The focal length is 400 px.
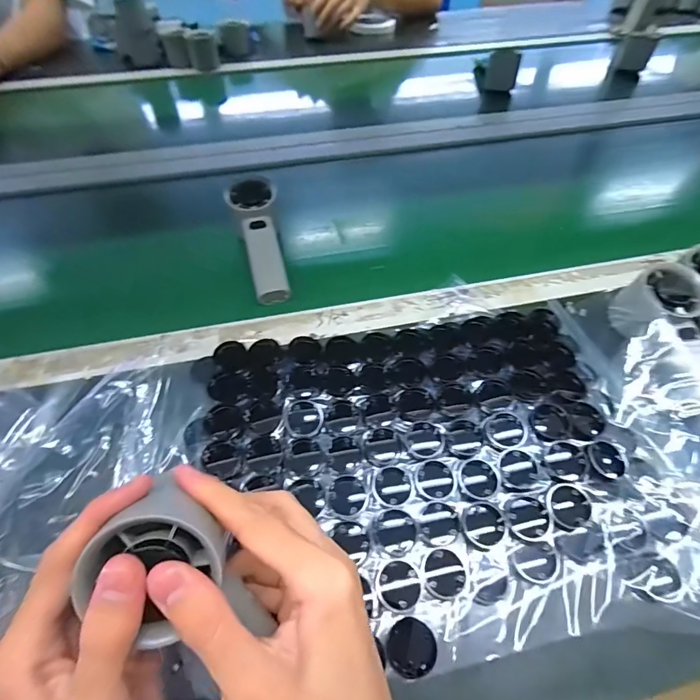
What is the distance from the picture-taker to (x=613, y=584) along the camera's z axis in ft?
0.898

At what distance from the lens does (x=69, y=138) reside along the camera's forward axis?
1.000 m

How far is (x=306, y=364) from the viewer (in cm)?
36.0

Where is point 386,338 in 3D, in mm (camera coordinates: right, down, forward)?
(34, -11, 377)

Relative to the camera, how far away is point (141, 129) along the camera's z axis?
119.5cm

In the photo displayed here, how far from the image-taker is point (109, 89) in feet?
3.421

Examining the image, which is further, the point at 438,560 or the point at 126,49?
the point at 126,49

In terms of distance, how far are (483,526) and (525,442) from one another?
0.242ft

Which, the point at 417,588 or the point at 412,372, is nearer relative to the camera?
the point at 417,588

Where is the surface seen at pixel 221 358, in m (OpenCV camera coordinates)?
(-0.117, 0.007, 0.370)

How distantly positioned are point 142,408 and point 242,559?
171 mm

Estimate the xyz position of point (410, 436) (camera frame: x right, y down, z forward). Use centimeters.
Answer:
(4.9, 7.0, 32.8)

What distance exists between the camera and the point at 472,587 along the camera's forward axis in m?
0.273

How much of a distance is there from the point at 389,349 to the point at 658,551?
0.803ft

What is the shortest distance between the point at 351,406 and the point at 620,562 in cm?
21.9

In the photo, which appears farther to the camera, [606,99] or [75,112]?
[75,112]

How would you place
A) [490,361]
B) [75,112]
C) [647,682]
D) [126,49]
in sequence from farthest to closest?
1. [75,112]
2. [126,49]
3. [490,361]
4. [647,682]

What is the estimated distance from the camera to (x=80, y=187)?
0.873 meters

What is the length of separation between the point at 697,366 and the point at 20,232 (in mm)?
1086

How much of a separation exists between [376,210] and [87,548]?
1075 mm

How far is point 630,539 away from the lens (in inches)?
11.21

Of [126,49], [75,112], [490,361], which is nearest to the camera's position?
[490,361]

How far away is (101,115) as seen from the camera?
105.2 centimetres
